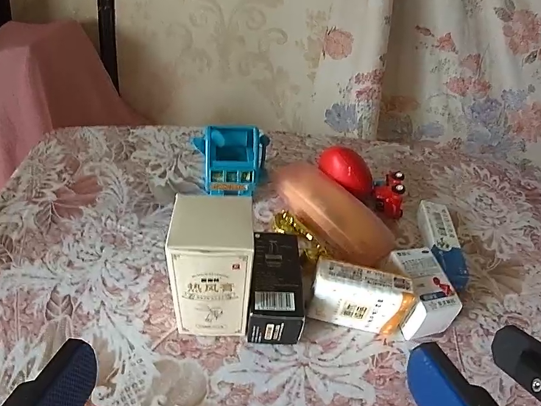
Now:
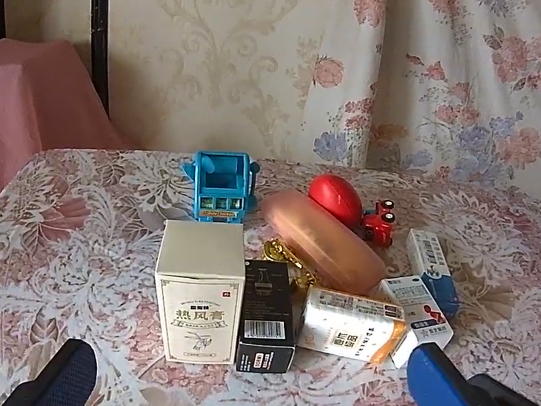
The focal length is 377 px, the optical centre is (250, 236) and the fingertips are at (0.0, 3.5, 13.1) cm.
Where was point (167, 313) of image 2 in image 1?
[178, 286]
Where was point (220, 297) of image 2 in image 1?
[230, 270]
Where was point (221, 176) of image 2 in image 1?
[231, 149]
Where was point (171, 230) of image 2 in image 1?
[181, 204]
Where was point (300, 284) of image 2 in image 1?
[310, 256]
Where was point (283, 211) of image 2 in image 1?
[294, 183]
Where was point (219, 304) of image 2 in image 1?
[229, 276]
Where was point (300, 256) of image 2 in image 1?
[310, 227]
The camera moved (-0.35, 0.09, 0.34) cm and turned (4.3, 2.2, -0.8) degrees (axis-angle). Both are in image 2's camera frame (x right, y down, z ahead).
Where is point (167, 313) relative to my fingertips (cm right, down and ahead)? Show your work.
Same point in image 1: (178, 286)
Lens distortion: small
Without the rotation = (178, 286) rotated by (-4.3, -2.2, 0.8) degrees = (161, 315)
Disparity in x = 161 - 167 = -6 px, too small to triangulate
Depth by eye ≈ 22.5 cm
Right of the camera ≈ -5.1 cm
Down from the camera ≈ 4.8 cm
Offset = (right, down, depth) - fingertips = (-5.1, 4.8, 22.5) - (0.0, 3.5, 13.1) = (-5.1, 1.3, 9.4) cm
Between the fingers? no
